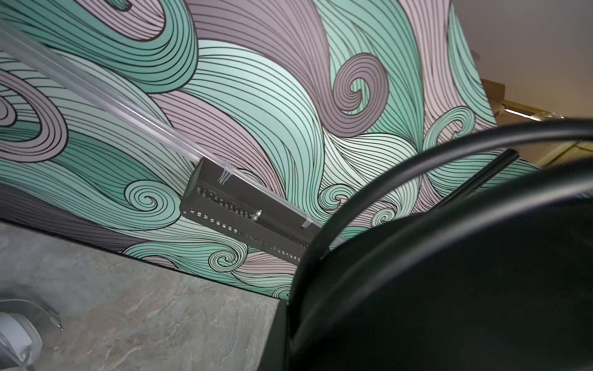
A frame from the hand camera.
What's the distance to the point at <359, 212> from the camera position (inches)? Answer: 2.8 in.
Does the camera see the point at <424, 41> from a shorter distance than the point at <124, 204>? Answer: Yes.
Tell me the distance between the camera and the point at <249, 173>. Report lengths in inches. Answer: 21.7 in.
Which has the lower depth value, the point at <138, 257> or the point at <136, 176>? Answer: The point at <136, 176>.
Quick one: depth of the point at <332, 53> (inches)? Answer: 16.9 in.
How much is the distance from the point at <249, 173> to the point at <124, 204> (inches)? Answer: 12.9 in.
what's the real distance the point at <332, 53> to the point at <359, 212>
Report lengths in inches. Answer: 17.9 in.
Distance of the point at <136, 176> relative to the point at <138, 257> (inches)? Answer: 10.6 in.
